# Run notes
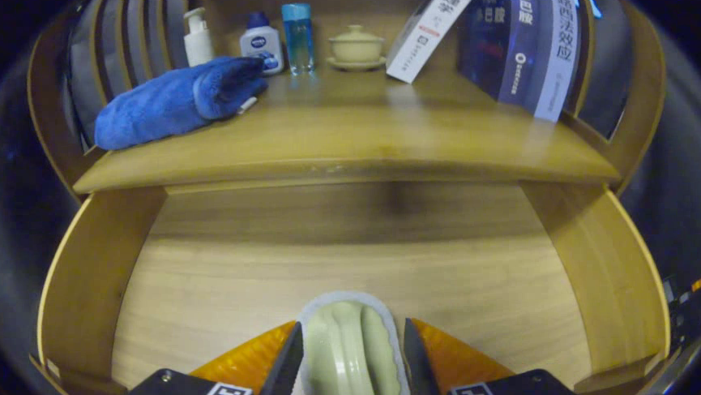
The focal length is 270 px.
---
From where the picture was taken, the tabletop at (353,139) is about 17.4 centimeters away.
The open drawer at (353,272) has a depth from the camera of 22.6 centimeters.
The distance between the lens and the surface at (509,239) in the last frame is 24.8 centimeters.
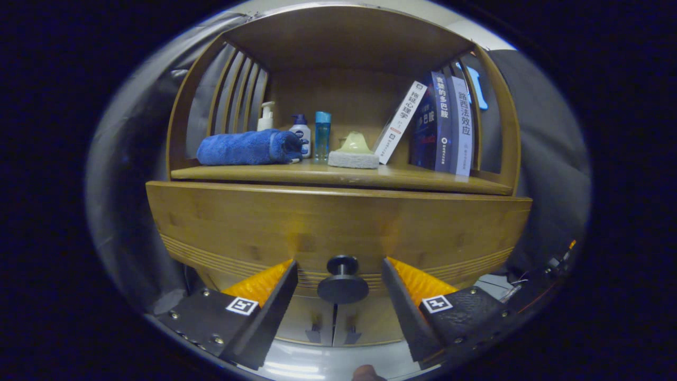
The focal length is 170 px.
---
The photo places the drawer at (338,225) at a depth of 14.1 centimeters.
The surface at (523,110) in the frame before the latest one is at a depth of 24.4 centimeters.
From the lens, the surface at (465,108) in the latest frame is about 23.4 centimeters away.
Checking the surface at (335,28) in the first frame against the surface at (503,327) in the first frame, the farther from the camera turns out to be the surface at (335,28) in the first frame.
